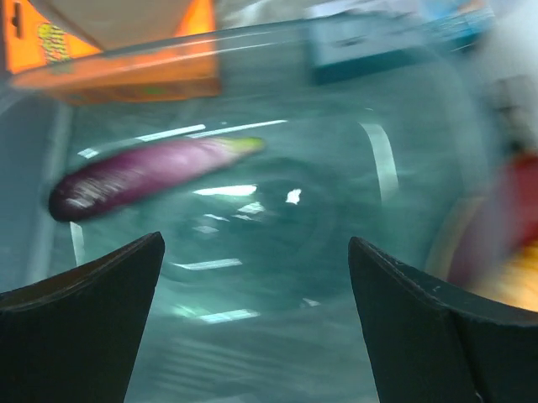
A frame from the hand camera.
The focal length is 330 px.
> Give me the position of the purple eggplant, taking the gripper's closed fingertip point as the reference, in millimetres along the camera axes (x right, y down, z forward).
(-92, -42, 108)
